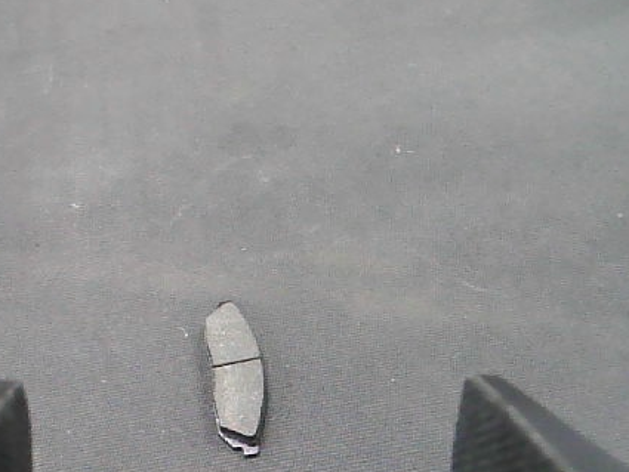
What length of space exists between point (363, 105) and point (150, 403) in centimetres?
33.9

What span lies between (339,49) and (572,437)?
662 mm

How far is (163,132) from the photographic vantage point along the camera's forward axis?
2.103 ft

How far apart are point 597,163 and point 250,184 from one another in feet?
0.936

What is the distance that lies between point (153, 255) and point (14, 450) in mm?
464

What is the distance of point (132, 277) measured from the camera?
0.536 m

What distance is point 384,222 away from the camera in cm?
58.0

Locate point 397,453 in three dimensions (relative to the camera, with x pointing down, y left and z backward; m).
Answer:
(0.134, -0.051, -0.458)

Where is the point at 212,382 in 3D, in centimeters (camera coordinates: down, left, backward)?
(9.7, 6.8, -48.0)

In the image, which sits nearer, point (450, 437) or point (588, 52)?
point (450, 437)

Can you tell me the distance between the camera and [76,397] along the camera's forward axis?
0.471 m

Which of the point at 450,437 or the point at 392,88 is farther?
the point at 392,88

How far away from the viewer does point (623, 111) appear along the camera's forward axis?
675mm

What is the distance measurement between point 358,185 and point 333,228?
5.2 centimetres

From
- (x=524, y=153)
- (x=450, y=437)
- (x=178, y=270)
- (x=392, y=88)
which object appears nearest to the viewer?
(x=450, y=437)

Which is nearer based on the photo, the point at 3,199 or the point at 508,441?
the point at 508,441

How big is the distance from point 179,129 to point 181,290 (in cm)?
17.9

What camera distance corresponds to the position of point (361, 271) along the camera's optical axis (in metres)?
0.548

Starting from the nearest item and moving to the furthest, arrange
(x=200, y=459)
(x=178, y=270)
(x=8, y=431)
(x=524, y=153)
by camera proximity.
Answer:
(x=8, y=431), (x=200, y=459), (x=178, y=270), (x=524, y=153)

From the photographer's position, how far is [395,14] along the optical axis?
77.1 centimetres

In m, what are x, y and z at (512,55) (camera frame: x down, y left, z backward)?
(-0.173, -0.189, -0.728)

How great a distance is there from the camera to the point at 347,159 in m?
0.626

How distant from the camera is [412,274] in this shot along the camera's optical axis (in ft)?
1.797
